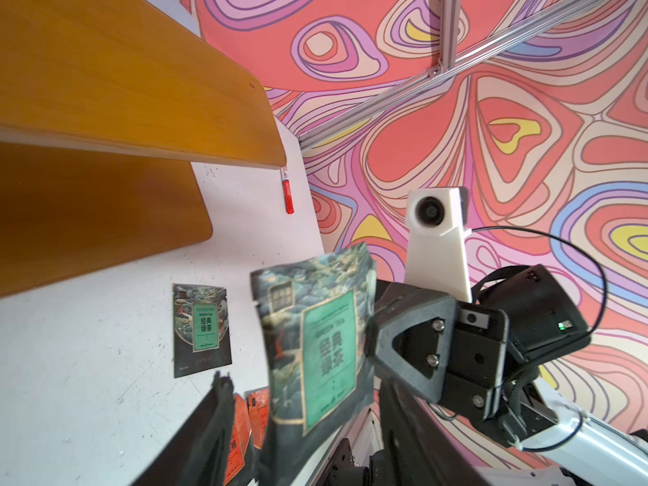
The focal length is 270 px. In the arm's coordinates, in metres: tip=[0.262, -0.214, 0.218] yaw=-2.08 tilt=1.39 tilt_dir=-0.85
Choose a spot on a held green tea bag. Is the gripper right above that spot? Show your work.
Held green tea bag: at (320, 349)
Where the gripper would land: (290, 395)
Error right in the picture ≈ 0.005 m
Error up in the picture ≈ 0.015 m
Picture right, in the arm's axes = (cos(yaw), sin(yaw)) = (cos(-2.08), sin(-2.08)) = (-0.487, -0.873)
Picture up, in the arm's axes = (-sin(yaw), cos(yaw)) = (0.873, -0.487)
Move = error right × picture right + error up × picture up = 0.005 × (-0.487, -0.873) + 0.015 × (0.873, -0.487) = (0.011, -0.012) m
Goal = tip + move = (0.262, -0.214) + (0.011, -0.012) = (0.273, -0.226) m
Length of the move = √(0.011² + (-0.012)²) = 0.016 m
Lined up (within 0.02 m)? 0.016 < 0.02, so yes
